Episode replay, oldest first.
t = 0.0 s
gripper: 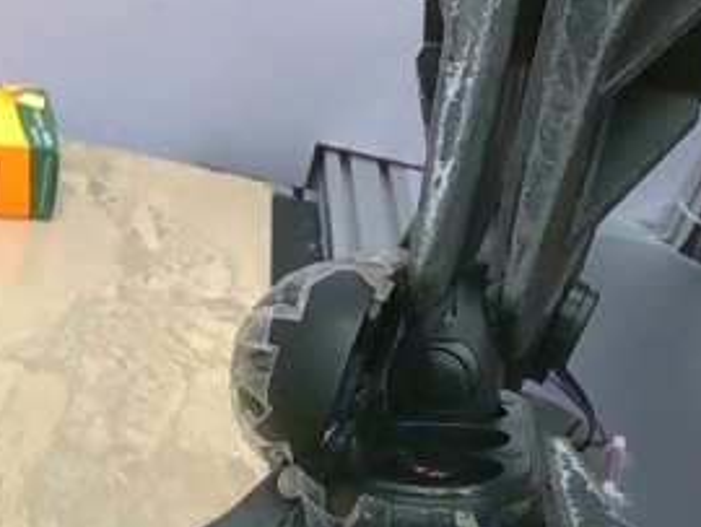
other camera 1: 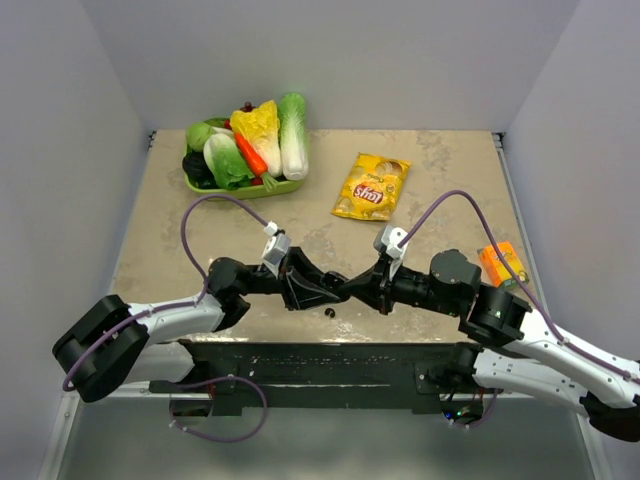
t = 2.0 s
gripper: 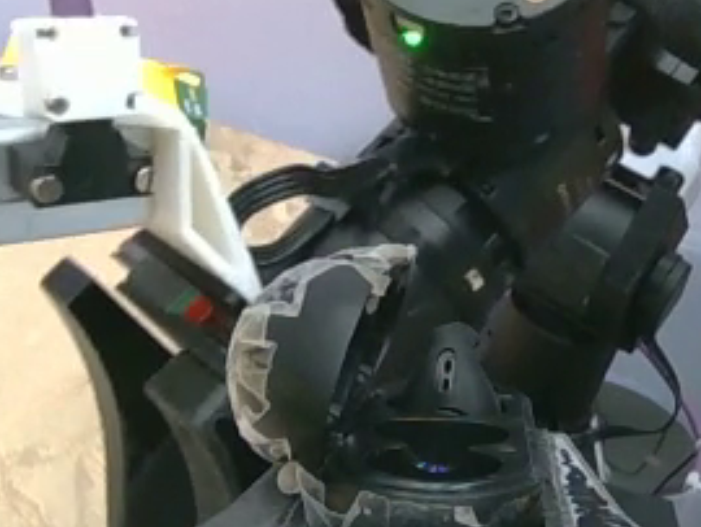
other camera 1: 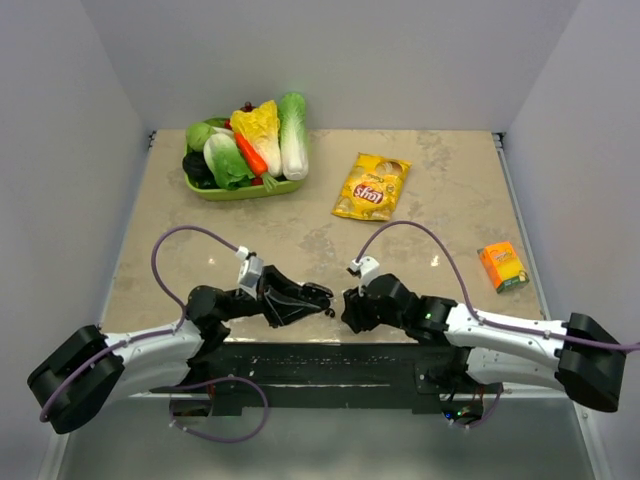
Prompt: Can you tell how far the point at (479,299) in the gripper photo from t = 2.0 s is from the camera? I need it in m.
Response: approx. 0.263 m

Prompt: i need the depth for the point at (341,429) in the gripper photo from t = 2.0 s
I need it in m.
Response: approx. 0.109 m

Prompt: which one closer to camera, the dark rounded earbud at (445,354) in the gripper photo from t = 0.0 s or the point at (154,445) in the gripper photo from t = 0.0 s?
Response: the dark rounded earbud at (445,354) in the gripper photo from t = 0.0 s

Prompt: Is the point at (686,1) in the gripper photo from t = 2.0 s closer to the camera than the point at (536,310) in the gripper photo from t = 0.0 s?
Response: no

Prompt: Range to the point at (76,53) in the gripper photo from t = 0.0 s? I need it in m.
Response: approx. 0.703 m

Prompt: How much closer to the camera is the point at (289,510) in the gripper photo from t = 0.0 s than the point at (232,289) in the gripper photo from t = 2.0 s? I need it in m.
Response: 0.122 m

